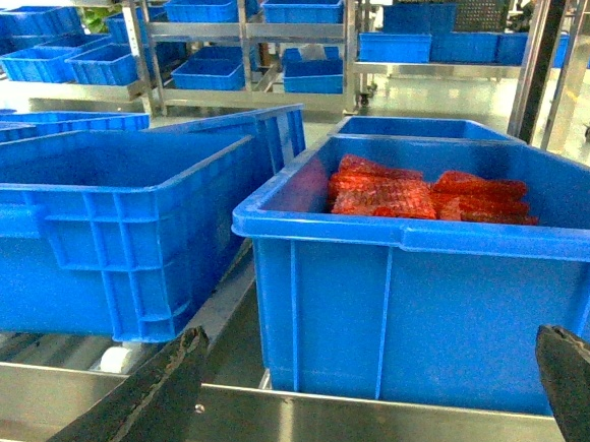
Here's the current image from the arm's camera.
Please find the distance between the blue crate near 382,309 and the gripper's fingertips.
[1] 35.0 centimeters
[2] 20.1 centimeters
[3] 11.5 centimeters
[2]
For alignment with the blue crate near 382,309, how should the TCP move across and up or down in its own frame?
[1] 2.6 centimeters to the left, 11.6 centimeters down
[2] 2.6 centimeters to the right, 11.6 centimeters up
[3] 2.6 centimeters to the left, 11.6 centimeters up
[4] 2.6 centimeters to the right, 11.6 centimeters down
[4]
